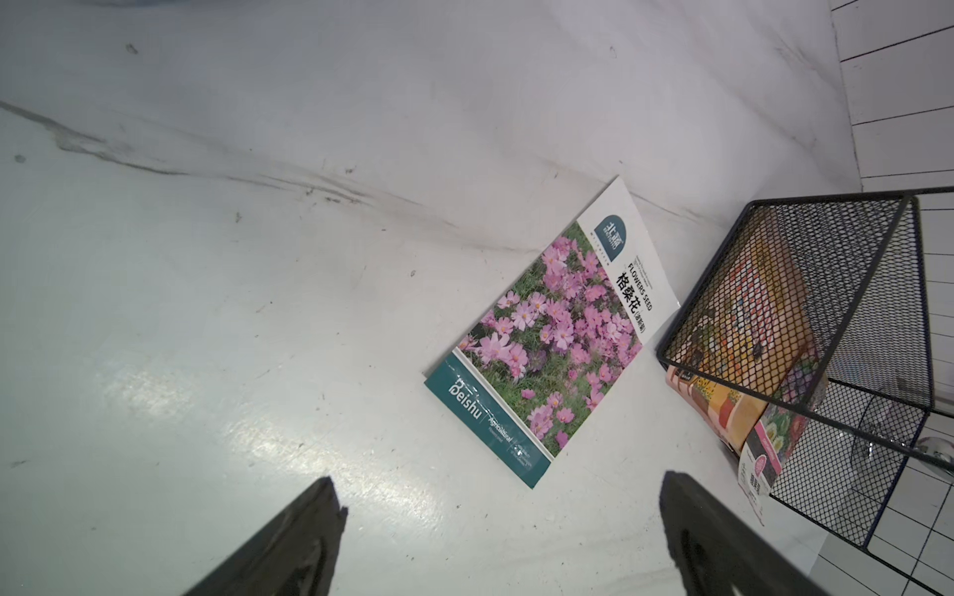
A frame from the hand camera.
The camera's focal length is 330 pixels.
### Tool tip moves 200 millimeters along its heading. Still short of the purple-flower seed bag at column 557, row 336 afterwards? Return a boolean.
False

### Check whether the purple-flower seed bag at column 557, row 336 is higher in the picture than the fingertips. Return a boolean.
True.

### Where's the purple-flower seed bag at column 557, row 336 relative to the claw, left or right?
Right.

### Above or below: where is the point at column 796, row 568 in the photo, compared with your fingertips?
Below.

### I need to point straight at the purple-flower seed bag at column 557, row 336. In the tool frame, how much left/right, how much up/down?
Right 50 millimeters / down 37 millimeters.

